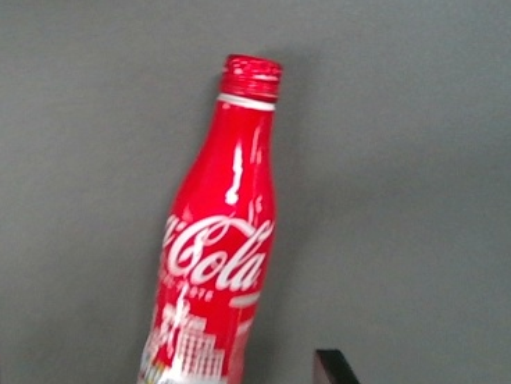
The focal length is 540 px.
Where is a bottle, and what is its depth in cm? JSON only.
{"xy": [220, 227], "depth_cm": 22.2}
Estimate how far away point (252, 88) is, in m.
0.22
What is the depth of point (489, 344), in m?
0.29
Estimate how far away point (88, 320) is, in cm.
30.2
